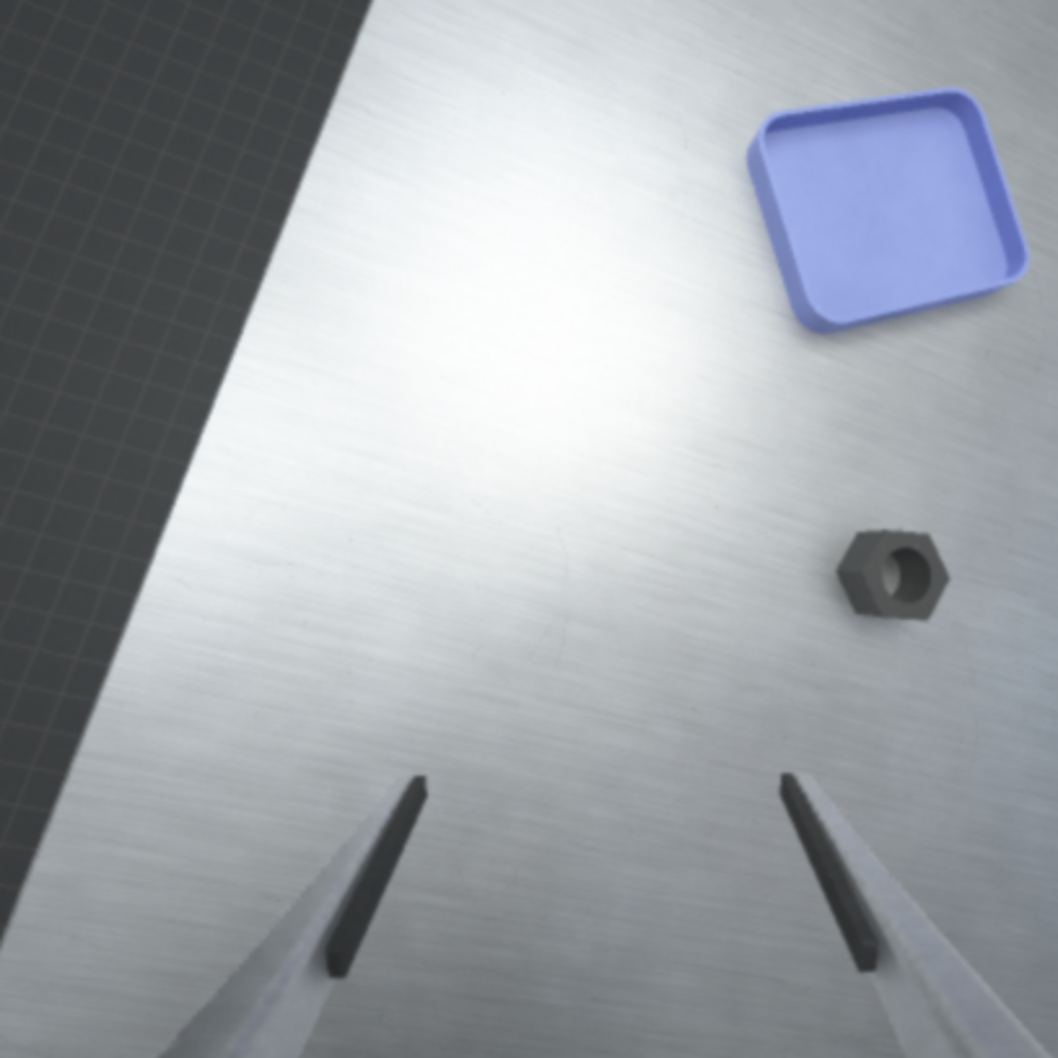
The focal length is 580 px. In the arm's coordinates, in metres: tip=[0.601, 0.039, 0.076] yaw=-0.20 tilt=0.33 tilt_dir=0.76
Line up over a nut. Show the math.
Nut: at (911, 566)
Going straight down, the gripper lands at: (543, 666)
Offset right in the picture ≈ 0.168 m
Offset up in the picture ≈ 0.040 m
Picture right, in the arm's axes = (cos(yaw), sin(yaw)) = (cos(-0.20), sin(-0.20)) = (0.980, -0.199)
Picture up, in the arm's axes = (-sin(yaw), cos(yaw)) = (0.199, 0.980)
Move = offset right × picture right + offset up × picture up = 0.168 × (0.980, -0.199) + 0.040 × (0.199, 0.980) = (0.173, 0.006) m
Target = tip + move = (0.601, 0.039) + (0.173, 0.006) = (0.774, 0.045) m
Length of the move = √(0.173² + 0.006²) = 0.173 m
Lined up before moving (within 0.02 m)? 0.173 ≥ 0.02, so no
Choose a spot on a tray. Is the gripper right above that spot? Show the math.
Tray: at (885, 206)
Going straight down, the gripper lands at: (543, 666)
Offset right in the picture ≈ 0.169 m
Offset up in the picture ≈ 0.220 m
Picture right, in the arm's axes = (cos(yaw), sin(yaw)) = (cos(-0.20), sin(-0.20)) = (0.980, -0.199)
Picture up, in the arm's axes = (-sin(yaw), cos(yaw)) = (0.199, 0.980)
Move = offset right × picture right + offset up × picture up = 0.169 × (0.980, -0.199) + 0.220 × (0.199, 0.980) = (0.209, 0.182) m
Target = tip + move = (0.601, 0.039) + (0.209, 0.182) = (0.810, 0.221) m
Length of the move = √(0.209² + 0.182²) = 0.277 m
Lined up (within 0.02 m)? 0.277 ≥ 0.02, so no
